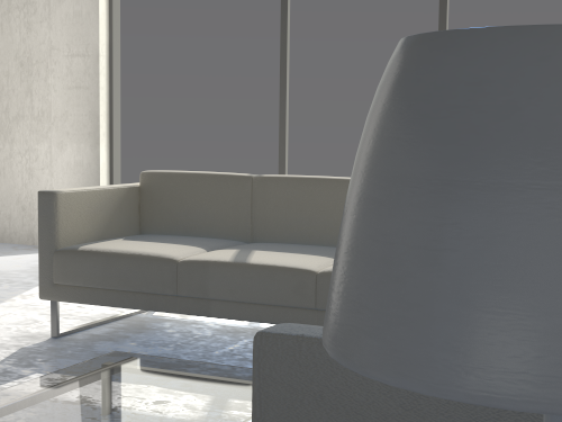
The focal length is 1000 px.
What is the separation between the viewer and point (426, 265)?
583mm

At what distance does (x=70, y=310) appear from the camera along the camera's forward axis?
4.64 meters

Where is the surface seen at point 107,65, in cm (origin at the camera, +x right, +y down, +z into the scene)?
(-117, -97, 677)

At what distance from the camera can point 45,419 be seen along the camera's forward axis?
7.50 feet

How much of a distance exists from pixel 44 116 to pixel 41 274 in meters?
3.09

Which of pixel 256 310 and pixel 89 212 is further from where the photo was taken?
pixel 89 212

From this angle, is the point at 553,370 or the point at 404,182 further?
the point at 404,182

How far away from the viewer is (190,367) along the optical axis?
9.14 ft

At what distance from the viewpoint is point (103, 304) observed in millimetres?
3903

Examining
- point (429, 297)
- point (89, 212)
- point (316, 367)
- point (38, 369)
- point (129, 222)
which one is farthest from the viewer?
point (129, 222)

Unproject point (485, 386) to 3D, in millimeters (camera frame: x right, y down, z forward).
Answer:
(114, 98, 553)

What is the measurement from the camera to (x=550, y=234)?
0.54m

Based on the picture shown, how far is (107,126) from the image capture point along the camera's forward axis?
22.3ft

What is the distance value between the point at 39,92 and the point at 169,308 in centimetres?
357

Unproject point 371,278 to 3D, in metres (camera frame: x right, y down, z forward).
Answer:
(0.06, 0.04, 0.62)

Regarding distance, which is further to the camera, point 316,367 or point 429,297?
point 316,367

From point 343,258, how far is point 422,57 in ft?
0.46

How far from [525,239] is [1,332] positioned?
383 cm

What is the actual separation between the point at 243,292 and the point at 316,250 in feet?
1.44

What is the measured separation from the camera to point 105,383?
2.61 meters

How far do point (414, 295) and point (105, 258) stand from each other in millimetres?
3369

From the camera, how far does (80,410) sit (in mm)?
2358

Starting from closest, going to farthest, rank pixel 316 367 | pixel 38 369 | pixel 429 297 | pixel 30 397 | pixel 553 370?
pixel 553 370, pixel 429 297, pixel 316 367, pixel 30 397, pixel 38 369
